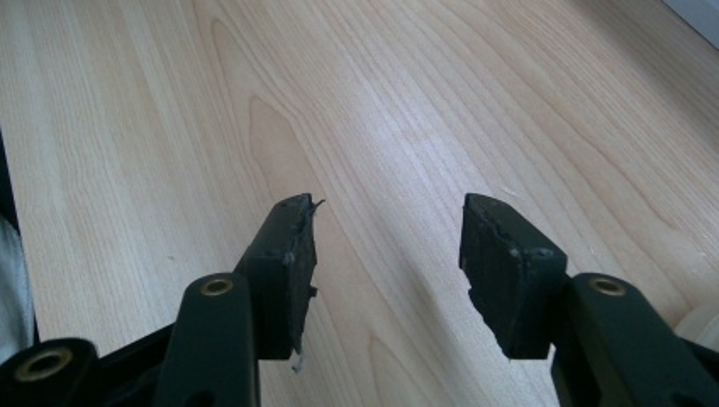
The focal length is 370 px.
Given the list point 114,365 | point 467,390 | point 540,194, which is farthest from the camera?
point 540,194

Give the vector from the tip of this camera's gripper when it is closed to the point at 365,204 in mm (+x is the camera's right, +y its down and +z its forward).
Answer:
(-6, -6, 50)

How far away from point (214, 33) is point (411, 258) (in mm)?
161

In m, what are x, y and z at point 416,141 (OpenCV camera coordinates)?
(0.027, -0.028, 0.170)

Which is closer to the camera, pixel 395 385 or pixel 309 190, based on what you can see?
pixel 395 385

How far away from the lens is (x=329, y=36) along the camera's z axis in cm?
19.3

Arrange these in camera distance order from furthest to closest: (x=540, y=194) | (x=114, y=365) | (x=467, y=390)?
(x=540, y=194)
(x=467, y=390)
(x=114, y=365)

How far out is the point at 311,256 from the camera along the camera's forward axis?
0.095 meters

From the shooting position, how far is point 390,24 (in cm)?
19.2

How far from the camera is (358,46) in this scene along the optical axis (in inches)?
7.47

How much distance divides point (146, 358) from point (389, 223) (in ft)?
0.359

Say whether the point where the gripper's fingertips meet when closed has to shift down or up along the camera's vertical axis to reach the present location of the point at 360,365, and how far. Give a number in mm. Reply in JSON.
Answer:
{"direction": "down", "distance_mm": 56}

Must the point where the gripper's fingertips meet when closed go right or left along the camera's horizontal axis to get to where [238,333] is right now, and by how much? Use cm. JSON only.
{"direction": "left", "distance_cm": 2.8}

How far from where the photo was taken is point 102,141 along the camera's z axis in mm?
186

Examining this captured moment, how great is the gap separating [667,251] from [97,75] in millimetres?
285

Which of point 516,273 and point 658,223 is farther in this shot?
point 658,223

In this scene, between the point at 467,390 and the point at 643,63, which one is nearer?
the point at 467,390

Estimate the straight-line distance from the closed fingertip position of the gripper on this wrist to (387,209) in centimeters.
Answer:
4.9

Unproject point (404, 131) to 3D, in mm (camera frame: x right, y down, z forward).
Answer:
(21, -33, 172)

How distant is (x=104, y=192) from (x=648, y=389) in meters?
0.208

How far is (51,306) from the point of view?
0.529 feet

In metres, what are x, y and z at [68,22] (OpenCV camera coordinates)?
(-0.169, -0.105, 0.213)

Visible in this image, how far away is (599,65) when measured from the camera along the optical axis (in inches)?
6.87

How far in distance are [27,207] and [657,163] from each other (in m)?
0.290

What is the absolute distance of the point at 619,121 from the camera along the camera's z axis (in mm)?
165

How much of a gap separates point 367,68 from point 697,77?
15.3 centimetres

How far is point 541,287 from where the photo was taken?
0.071 metres
